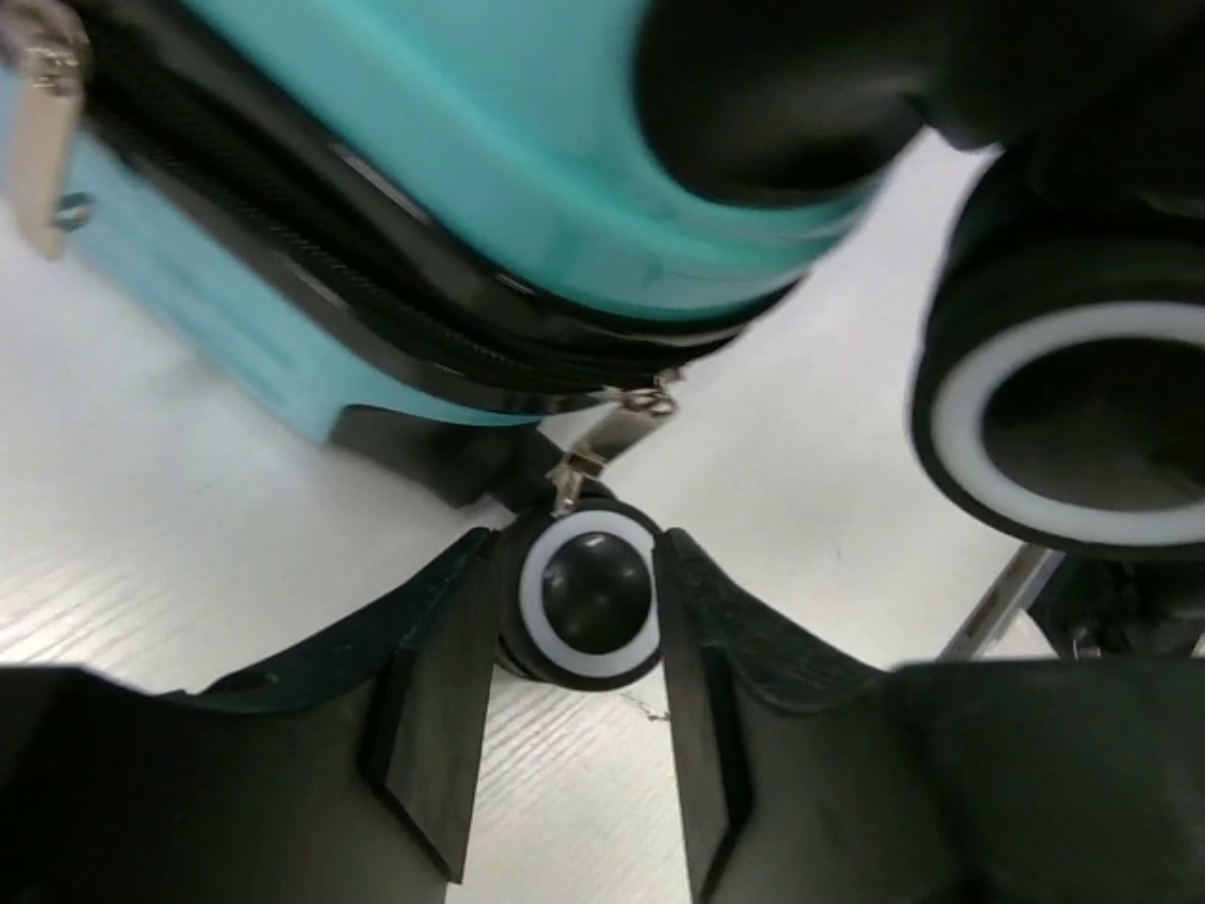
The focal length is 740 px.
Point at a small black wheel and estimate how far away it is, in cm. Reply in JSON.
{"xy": [588, 607], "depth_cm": 19.1}
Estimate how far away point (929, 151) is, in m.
0.457
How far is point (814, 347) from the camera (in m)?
0.353
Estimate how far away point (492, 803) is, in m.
0.223
